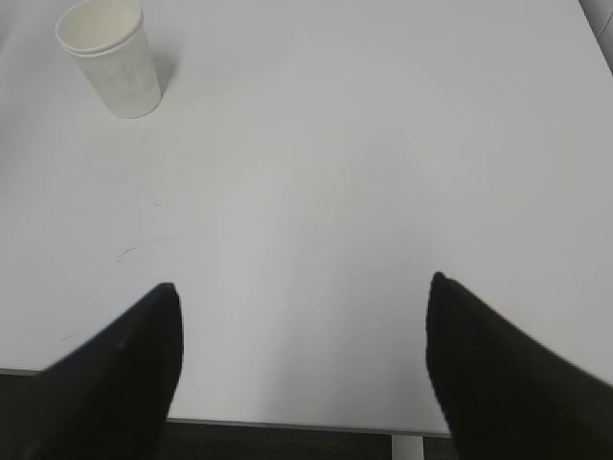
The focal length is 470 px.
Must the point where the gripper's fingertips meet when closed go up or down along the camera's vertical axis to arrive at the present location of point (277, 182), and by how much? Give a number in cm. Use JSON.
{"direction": "up", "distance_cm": 5.2}

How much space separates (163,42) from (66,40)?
5.51 inches

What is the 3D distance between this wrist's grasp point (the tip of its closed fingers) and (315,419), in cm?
21.7

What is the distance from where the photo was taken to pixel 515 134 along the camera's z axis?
1.460 ft

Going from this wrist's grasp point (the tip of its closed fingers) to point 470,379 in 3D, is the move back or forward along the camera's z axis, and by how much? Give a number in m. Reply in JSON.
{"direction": "back", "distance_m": 0.025}

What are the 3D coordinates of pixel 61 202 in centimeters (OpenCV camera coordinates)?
(-21.2, -0.9, 40.6)

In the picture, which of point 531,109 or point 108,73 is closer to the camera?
point 108,73

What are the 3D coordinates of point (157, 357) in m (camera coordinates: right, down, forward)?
(-0.032, 0.031, 0.101)

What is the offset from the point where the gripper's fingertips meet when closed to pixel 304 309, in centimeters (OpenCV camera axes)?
(-0.2, 4.7, 23.0)

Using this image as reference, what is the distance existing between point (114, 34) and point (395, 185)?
0.973 ft

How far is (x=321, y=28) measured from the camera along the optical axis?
0.54 meters

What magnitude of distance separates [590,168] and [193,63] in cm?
40.1

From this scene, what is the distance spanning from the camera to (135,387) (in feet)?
0.29

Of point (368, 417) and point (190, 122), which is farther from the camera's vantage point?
point (190, 122)

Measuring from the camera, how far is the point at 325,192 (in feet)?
1.34

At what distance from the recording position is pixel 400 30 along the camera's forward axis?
0.54m

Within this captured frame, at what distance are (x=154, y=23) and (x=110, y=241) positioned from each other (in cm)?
28.9

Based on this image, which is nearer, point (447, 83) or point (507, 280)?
point (507, 280)

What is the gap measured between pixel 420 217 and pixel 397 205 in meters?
0.02

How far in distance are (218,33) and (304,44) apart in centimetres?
9.9

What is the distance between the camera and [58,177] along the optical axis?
16.57 inches

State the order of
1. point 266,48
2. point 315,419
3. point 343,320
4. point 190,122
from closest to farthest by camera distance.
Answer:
point 315,419
point 343,320
point 190,122
point 266,48

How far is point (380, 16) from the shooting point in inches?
21.60

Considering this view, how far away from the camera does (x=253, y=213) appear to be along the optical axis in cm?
39.9

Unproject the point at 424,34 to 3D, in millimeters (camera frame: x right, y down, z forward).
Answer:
(130, -199, 529)

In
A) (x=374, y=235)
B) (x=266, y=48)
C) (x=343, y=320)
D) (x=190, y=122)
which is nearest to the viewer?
(x=343, y=320)

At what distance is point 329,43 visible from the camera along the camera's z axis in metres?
0.52
